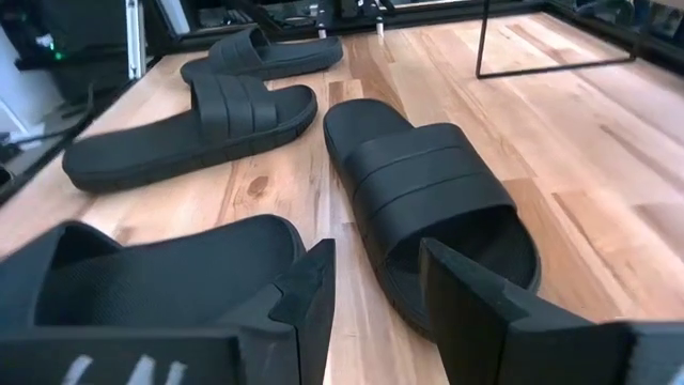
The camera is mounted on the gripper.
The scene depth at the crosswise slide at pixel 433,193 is 205 mm.
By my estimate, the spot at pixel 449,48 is 543 mm from the camera.
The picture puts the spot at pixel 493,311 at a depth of 63 mm.
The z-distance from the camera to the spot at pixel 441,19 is 657 mm.
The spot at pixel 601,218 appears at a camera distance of 250 mm.
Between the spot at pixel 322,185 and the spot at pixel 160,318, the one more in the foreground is the spot at pixel 160,318.
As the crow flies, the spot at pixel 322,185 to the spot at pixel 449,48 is 368 mm.
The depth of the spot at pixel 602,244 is 233 mm.
